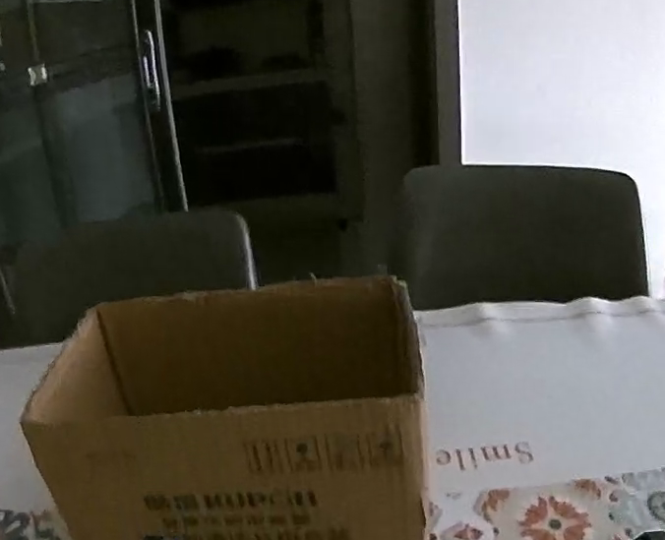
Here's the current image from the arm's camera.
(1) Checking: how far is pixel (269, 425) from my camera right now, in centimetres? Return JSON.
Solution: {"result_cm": 29.6}
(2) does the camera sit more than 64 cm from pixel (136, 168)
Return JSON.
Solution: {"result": true}
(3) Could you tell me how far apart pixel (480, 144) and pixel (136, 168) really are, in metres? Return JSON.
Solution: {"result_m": 0.911}
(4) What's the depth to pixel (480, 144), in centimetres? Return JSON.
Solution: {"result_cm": 144.4}
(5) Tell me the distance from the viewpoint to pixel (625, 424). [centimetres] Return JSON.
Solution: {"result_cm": 47.3}
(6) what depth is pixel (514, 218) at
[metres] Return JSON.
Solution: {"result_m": 0.844}
